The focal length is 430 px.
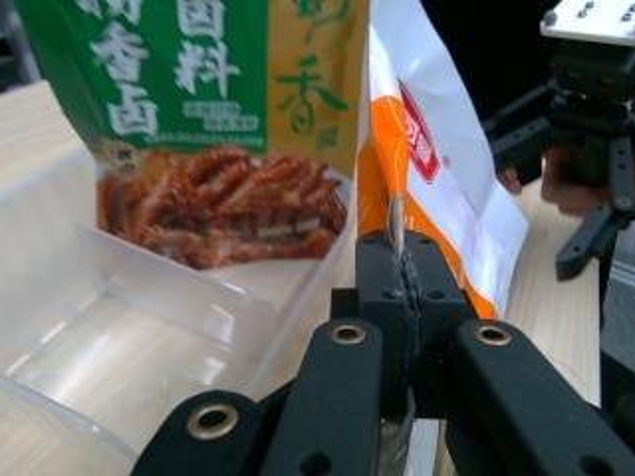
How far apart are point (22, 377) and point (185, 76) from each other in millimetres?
184

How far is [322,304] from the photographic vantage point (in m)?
0.30

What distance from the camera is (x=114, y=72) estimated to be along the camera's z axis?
204 millimetres

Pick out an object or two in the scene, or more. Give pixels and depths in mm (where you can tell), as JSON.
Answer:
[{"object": "green snack bag", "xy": [223, 90], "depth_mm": 218}, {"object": "clear plastic bin", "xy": [54, 288]}, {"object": "orange-and-white pouch", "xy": [431, 157]}]

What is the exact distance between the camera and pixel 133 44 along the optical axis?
198 millimetres

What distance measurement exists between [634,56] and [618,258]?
4.664 ft

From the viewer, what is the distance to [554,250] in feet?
1.20

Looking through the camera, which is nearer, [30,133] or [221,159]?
[221,159]

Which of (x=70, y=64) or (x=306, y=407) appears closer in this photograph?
(x=306, y=407)

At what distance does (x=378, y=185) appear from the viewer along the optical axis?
105mm

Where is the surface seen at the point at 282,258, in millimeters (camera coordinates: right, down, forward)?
(-25, 15, 319)

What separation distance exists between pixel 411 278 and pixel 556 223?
1.247 ft

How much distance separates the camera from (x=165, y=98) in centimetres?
21.6

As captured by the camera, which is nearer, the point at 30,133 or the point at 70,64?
the point at 70,64

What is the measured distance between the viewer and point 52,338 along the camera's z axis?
0.26 m

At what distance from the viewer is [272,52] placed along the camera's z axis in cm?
21.0

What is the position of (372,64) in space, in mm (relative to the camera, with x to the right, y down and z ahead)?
(14, -44, 107)

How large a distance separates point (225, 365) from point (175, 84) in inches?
6.20
